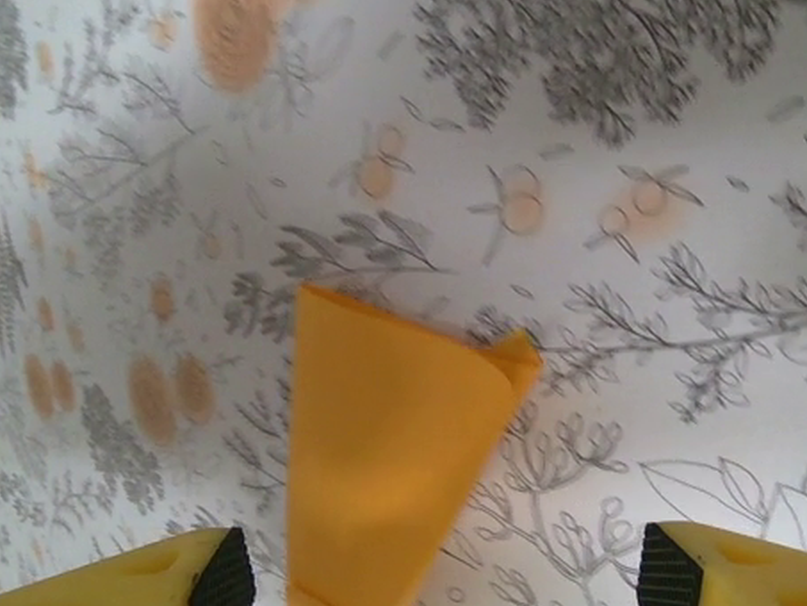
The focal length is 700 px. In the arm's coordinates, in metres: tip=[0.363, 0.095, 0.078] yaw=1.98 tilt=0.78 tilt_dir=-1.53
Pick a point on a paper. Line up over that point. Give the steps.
Paper: at (380, 471)
Spot straight below the gripper: (664, 418)
Offset right in the image ≈ -0.082 m
Offset up in the image ≈ -0.034 m
Image right, in the arm's axes = (cos(yaw), sin(yaw)) = (cos(1.98), sin(1.98)) = (-0.398, 0.917)
Image up, in the arm's axes = (-sin(yaw), cos(yaw)) = (-0.917, -0.398)
Move = offset right × image right + offset up × image up = -0.082 × (-0.398, 0.917) + (-0.034) × (-0.917, -0.398) = (0.064, -0.062) m
New position = tip + move = (0.363, 0.095) + (0.064, -0.062) = (0.427, 0.033) m
Distance to move = √(0.064² + (-0.062)²) = 0.089 m
Lined up already (within 0.02 m)? 0.089 ≥ 0.02, so no
